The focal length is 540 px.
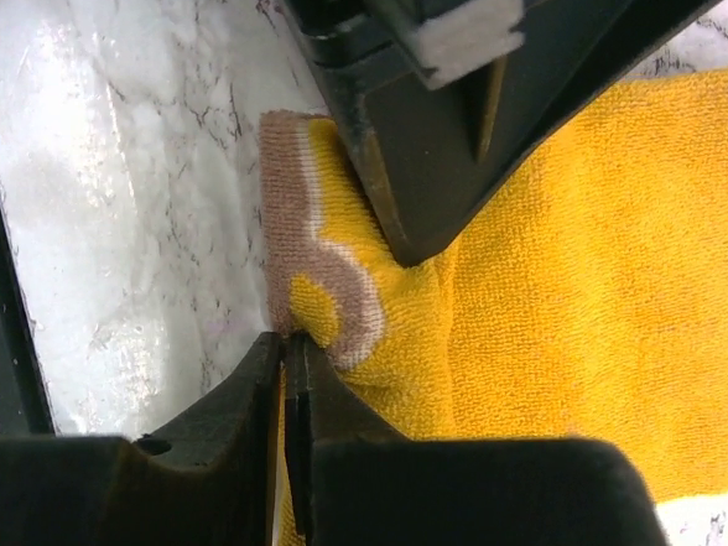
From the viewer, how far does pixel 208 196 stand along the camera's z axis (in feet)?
0.47

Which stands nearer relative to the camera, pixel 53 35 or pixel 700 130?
pixel 53 35

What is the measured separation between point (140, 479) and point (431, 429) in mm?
113

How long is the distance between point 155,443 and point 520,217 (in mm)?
112

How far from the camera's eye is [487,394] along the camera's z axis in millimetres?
154

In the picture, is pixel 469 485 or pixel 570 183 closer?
pixel 469 485

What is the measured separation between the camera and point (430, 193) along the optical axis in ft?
0.37

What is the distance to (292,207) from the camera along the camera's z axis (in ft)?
0.41

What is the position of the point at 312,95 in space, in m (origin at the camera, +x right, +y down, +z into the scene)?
(-0.014, -0.048, 0.145)

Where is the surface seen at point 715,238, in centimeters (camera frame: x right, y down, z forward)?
(10.1, -1.0, 16.4)

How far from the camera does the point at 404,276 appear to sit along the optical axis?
0.451 feet

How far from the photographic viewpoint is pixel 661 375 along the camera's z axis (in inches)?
6.50

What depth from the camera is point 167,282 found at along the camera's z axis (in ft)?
0.47

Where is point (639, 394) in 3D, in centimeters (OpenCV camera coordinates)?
(8.0, 3.5, 16.4)

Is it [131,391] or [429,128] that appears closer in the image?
[429,128]

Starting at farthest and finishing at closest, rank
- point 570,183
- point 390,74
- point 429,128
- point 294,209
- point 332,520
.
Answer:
point 570,183
point 294,209
point 429,128
point 390,74
point 332,520

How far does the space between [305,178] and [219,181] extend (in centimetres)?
3.1

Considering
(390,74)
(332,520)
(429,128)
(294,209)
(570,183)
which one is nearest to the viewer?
(332,520)

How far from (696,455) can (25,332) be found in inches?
7.82

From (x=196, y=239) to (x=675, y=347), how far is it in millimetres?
142

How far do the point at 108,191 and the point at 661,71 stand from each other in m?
0.17

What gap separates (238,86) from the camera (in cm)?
14.0

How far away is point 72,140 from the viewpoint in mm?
132
